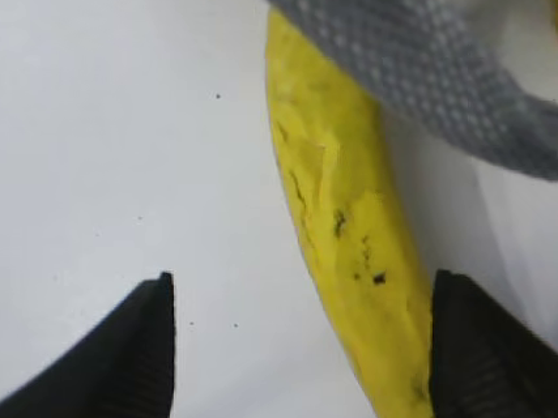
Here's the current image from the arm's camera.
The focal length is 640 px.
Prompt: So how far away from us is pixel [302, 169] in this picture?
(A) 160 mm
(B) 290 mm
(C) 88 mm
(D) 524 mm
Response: A

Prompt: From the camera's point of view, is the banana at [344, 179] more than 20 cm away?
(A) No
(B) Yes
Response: A

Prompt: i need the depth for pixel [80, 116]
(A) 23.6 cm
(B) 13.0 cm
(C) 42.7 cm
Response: A

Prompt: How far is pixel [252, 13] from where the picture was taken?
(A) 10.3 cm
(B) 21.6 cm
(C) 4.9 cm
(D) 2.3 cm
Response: B

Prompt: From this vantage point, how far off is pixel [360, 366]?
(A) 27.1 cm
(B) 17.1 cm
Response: B

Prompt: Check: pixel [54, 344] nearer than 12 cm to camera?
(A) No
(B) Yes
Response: A

